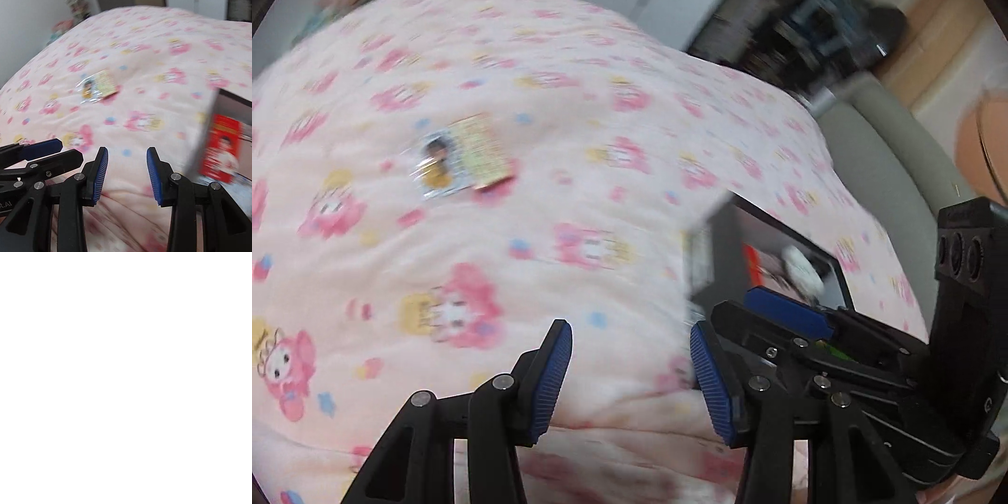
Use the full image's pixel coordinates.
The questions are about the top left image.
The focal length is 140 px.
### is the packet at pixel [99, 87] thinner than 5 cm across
No.

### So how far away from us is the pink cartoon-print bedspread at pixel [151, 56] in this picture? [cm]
45.4

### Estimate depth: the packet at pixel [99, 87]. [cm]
43.2

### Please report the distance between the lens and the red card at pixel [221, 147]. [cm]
21.8

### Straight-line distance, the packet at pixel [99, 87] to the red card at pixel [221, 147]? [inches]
15.0

